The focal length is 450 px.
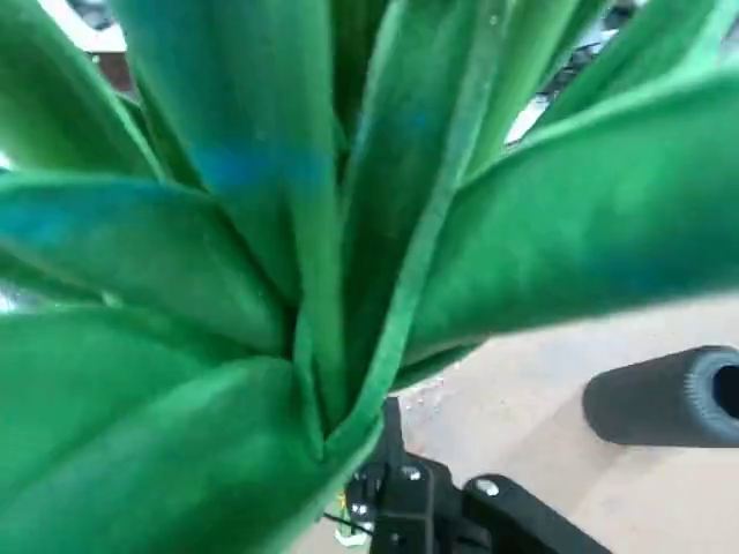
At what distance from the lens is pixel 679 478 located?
22.52 inches

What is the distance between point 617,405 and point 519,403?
4.68 inches

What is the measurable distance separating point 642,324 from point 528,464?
27.0 centimetres

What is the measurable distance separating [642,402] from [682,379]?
0.06 m

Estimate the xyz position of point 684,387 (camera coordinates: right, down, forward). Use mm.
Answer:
(291, 99, 414)

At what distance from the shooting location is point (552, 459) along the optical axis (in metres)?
0.57

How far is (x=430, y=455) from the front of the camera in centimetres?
55.6

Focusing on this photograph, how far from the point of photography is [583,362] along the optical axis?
2.016 ft

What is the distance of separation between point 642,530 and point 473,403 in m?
0.25

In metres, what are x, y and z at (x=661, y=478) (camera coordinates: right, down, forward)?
(0.371, 0.254, 0.570)

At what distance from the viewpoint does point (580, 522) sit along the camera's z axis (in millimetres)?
542

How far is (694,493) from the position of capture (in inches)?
22.33

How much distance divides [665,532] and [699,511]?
0.06 meters

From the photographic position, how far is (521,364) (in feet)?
1.99

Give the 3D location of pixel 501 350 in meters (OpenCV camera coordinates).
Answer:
(0.176, 0.094, 0.610)

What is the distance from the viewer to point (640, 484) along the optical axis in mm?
565

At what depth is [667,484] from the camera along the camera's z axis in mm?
568
